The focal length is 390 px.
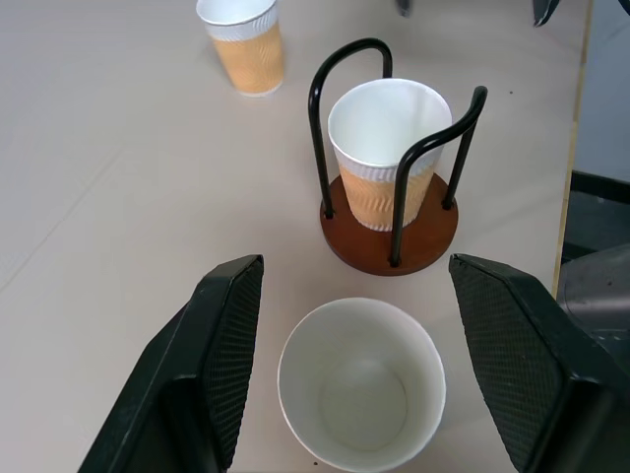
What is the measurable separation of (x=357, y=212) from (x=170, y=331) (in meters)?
0.222

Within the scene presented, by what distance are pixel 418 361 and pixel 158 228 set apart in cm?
23.3

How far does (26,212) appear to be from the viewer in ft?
1.132

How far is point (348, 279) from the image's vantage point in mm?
283

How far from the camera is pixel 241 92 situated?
391mm

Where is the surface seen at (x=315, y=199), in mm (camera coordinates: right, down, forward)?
(0, -32, 319)

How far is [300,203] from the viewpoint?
1.045 ft

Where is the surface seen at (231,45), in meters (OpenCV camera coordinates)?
(-0.072, -0.167, 0.335)

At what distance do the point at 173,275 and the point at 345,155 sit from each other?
168mm

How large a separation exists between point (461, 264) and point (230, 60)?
326mm

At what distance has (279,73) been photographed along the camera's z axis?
37.8 cm

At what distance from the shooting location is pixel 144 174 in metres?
0.353

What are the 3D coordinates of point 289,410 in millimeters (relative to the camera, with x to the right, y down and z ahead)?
(-12, 80, 180)

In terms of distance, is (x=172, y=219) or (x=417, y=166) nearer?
(x=417, y=166)

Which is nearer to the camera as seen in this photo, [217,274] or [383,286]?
[217,274]

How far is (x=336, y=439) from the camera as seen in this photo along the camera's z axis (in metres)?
0.224

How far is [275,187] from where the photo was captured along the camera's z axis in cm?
33.0

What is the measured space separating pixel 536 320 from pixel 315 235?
0.241m

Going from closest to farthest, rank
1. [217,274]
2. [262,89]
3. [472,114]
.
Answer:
[217,274]
[472,114]
[262,89]

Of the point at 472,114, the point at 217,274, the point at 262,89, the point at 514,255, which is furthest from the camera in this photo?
the point at 262,89

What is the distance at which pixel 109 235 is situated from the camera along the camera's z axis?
0.325 metres

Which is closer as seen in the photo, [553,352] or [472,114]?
[553,352]

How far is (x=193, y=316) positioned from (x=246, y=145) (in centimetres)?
30.7
